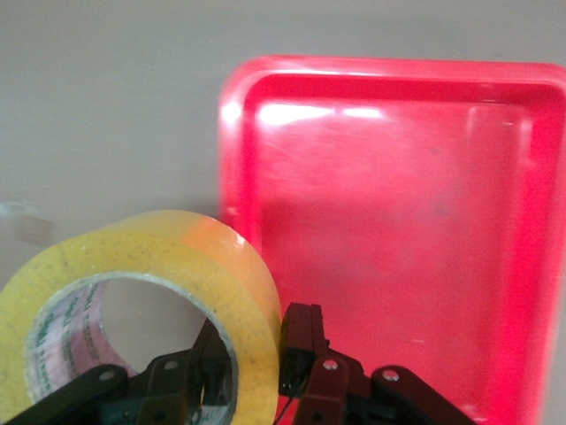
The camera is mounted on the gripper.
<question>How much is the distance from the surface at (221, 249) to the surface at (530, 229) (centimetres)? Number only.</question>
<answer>26.3</answer>
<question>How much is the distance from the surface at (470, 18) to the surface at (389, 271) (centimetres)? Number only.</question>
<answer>20.8</answer>
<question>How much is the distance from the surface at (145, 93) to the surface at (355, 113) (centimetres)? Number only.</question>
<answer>16.6</answer>
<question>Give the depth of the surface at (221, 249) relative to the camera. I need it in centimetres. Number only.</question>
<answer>13.2</answer>
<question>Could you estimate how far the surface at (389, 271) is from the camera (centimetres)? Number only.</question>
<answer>29.0</answer>
